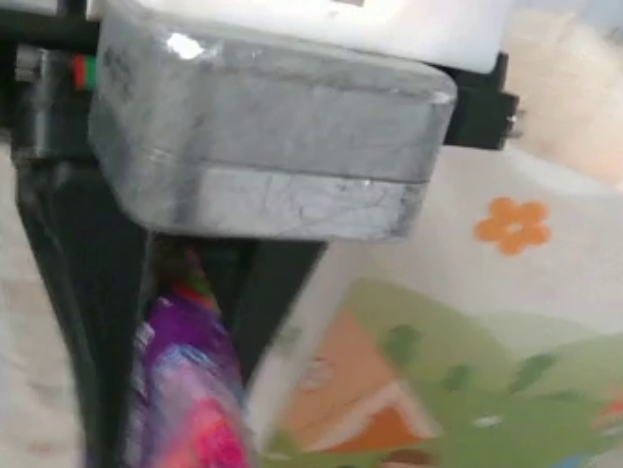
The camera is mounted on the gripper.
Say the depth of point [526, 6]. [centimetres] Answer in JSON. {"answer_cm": 79}
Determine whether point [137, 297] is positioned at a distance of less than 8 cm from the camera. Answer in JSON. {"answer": false}
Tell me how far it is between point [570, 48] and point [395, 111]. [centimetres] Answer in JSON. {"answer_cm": 33}
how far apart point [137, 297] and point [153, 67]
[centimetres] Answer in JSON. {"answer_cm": 7}
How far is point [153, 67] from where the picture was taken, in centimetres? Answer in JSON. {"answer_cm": 8}
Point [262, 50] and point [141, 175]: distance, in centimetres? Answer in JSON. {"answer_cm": 2}
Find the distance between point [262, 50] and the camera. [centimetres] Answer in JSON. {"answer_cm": 8}
